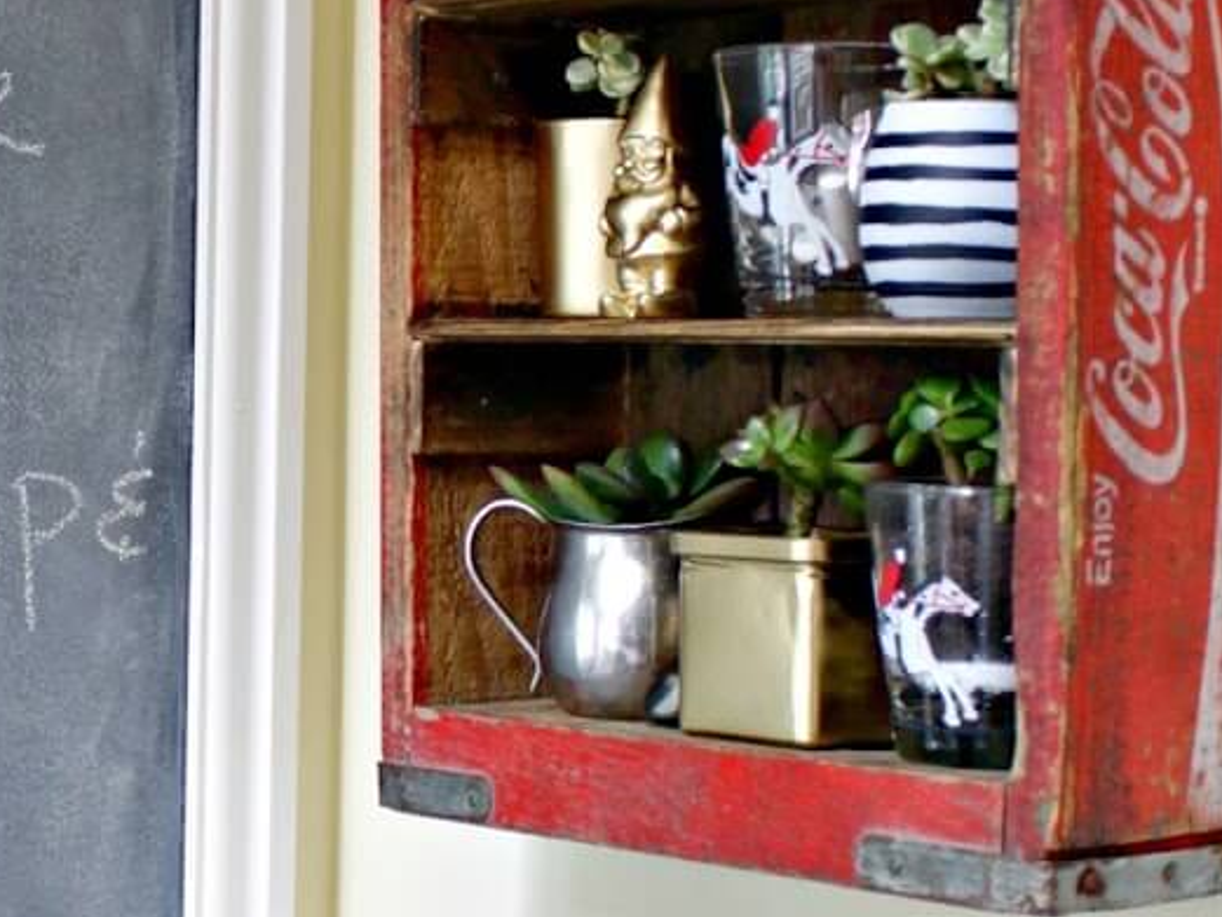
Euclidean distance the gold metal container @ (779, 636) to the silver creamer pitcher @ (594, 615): 0.1 m
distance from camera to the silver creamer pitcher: 1.5 m
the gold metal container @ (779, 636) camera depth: 1.4 m
